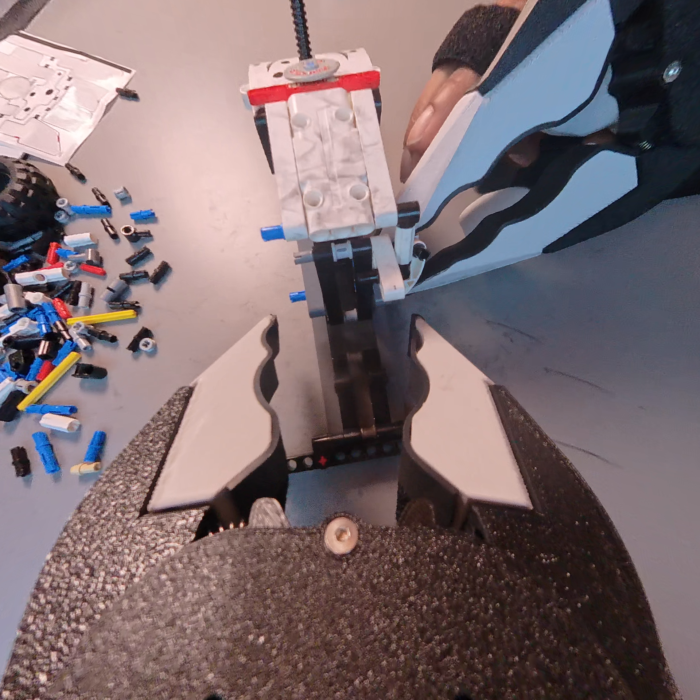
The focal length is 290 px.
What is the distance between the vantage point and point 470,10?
0.113m

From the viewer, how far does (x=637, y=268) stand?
0.595ft

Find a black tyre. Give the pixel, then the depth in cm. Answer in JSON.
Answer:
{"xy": [22, 197], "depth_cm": 18.2}

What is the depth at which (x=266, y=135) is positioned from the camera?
0.111 metres

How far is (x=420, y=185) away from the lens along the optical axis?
0.117 m

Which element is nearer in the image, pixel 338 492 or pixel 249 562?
pixel 249 562

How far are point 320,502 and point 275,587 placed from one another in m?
0.112

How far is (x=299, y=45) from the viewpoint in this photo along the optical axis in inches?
4.33

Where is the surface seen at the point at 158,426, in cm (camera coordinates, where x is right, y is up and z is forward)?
(-5.1, -2.0, 7.8)

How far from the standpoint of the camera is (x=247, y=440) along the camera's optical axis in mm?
74

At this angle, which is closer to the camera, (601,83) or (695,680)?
(601,83)

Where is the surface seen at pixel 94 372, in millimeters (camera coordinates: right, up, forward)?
(-143, -12, 165)

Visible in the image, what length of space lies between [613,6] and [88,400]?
0.277m

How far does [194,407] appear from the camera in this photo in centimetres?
8.4

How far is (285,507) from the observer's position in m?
0.149

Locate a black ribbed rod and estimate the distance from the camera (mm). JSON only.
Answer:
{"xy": [303, 26], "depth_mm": 105}

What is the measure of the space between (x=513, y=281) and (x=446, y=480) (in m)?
0.158

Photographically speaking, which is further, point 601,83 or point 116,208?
point 116,208

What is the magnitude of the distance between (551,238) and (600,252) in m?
0.089

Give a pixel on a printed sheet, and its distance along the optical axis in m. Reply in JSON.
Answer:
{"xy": [49, 109], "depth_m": 0.225}
